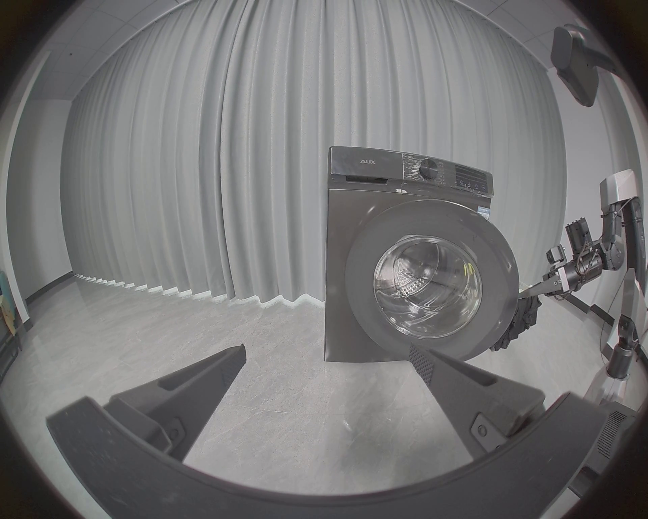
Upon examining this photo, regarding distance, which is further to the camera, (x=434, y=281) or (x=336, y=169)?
(x=434, y=281)

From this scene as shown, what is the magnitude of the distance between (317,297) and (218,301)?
2.378ft

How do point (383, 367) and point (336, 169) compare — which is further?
point (383, 367)

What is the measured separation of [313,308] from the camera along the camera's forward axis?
1.143 meters

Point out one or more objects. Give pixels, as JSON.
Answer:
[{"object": "machine", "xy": [405, 257]}]

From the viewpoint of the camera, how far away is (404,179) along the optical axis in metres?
0.452

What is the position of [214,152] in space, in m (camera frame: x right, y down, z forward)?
(-0.648, -0.630, 0.837)

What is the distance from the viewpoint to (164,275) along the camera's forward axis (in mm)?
1138

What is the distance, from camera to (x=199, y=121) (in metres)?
0.763

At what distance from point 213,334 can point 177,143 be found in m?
1.233

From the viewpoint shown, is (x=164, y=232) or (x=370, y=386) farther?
(x=164, y=232)

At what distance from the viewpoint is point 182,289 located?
117.0cm

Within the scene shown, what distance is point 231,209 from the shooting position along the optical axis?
0.979 m

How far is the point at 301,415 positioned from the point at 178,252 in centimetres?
130.2

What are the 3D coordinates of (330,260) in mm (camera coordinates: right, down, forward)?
(21, 6, 553)

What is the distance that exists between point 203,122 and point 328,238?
3.650 ft

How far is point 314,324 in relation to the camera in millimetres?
983

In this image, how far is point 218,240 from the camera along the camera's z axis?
1.059 metres
